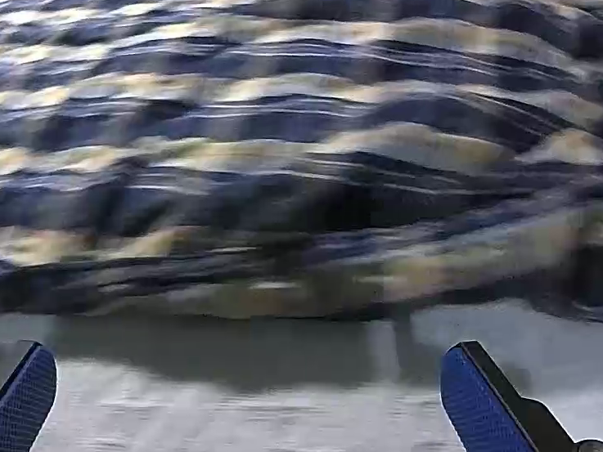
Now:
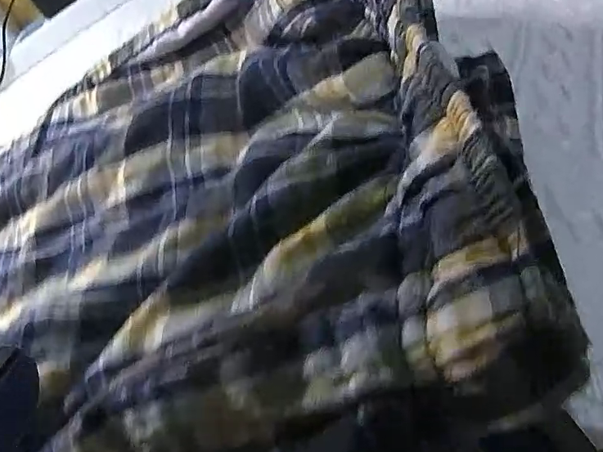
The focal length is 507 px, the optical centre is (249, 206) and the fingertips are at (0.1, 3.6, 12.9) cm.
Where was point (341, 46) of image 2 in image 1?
out of view
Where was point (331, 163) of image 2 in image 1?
out of view
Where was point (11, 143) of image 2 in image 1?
out of view
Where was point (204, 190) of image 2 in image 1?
[566, 79]
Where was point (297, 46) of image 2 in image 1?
out of view
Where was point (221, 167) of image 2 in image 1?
[568, 72]
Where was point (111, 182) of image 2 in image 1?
[478, 37]
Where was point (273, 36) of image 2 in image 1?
[589, 10]
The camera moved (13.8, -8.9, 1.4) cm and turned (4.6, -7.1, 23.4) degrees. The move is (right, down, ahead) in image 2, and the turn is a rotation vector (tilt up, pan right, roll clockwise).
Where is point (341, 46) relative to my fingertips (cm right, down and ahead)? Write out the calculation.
Match in image 1: out of view, so can't triangulate
Depth by eye ≈ 15.0 cm
Right of the camera ≈ 2.9 cm
Down from the camera ≈ -5.0 cm
Offset = (right, down, depth) - fingertips = (2.9, -5.0, 15.0) - (0.1, 3.6, 12.9) = (2.8, -8.6, 2.1) cm
Between the fingers? no
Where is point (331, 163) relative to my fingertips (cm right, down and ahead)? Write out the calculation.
Match in image 1: out of view, so can't triangulate
Depth by eye ≈ 12.1 cm
Right of the camera = (x - centre x) · depth / focal length = (331 - 249) · 12.1 / 507 = 2.0 cm
Down from the camera = (y - centre y) · depth / focal length = (163 - 206) · 12.1 / 507 = -1.0 cm
Offset = (right, down, depth) - fingertips = (2.0, -1.0, 12.1) - (0.1, 3.6, 12.9) = (1.9, -4.6, -0.8) cm
Between the fingers? no
